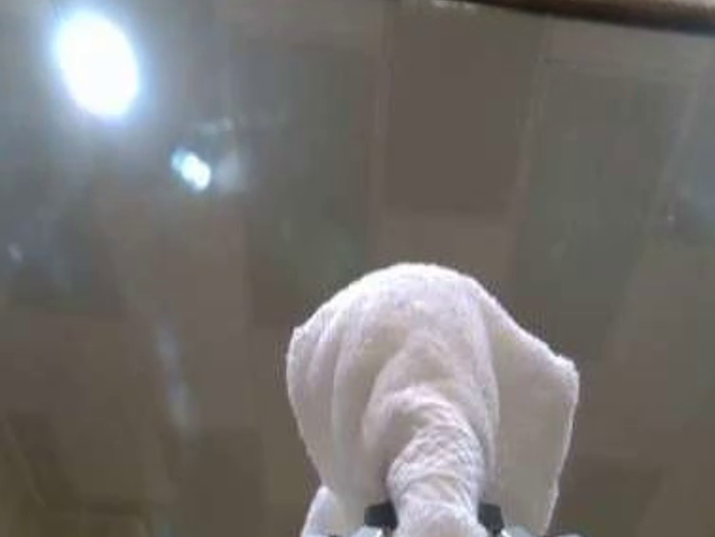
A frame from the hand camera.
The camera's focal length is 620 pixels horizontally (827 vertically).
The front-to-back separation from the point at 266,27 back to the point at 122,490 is 71 centimeters.
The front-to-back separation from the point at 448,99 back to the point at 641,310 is 22 centimeters.
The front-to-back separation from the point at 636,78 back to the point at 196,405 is 52 centimeters.
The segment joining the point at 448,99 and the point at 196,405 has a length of 90 centimeters.
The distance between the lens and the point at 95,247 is 137 centimeters.
